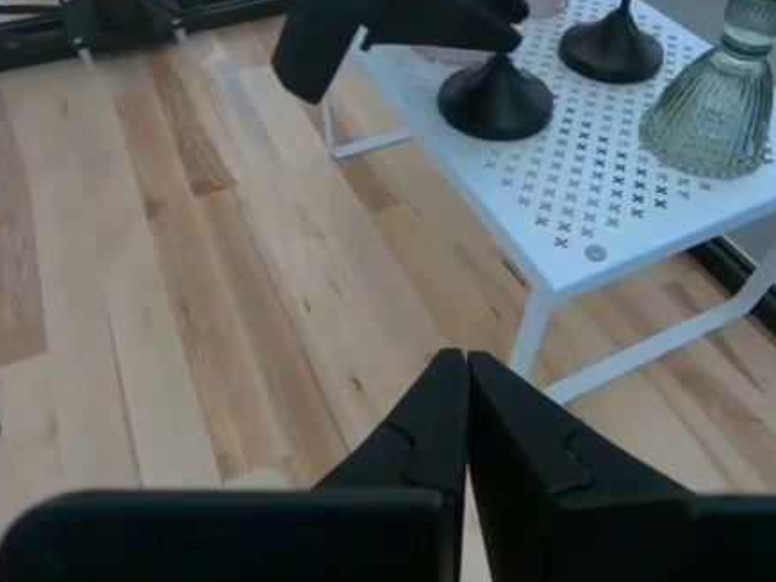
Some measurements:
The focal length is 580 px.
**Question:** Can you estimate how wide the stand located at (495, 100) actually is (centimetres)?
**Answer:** 6 centimetres

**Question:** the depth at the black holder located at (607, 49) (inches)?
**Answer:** 15 inches

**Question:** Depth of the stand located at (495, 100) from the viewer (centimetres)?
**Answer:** 33 centimetres

